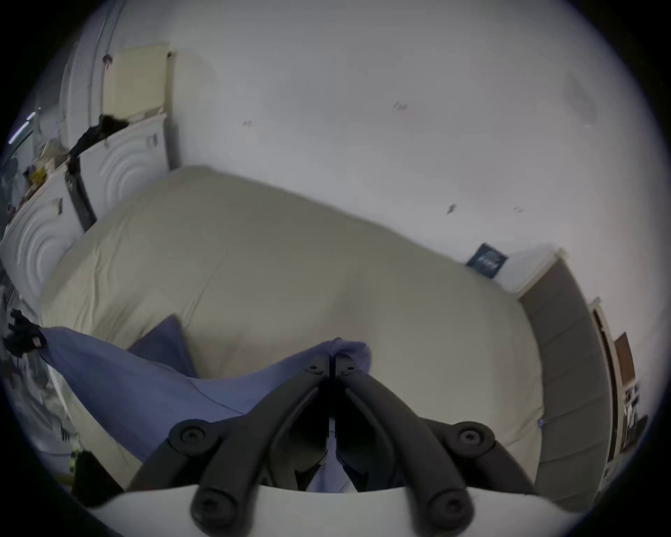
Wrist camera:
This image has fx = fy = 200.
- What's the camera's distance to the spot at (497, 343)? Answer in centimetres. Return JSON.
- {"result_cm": 50.2}
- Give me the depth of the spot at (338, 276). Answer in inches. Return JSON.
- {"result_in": 22.4}
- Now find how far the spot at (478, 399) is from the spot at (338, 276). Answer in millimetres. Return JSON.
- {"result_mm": 542}
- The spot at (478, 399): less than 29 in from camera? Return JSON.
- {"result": true}
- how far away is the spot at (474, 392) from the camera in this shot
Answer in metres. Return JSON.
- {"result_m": 0.380}
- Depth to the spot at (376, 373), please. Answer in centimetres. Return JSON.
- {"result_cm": 39.5}
